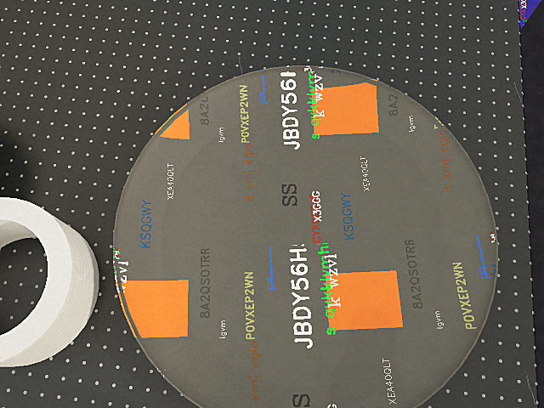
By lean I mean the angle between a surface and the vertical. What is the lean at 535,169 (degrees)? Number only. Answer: 0
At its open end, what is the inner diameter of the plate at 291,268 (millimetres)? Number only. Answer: 265
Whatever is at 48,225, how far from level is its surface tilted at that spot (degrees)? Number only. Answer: 0
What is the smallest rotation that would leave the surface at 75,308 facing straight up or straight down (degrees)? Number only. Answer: 90
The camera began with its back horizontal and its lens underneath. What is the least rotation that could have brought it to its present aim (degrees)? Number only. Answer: 18
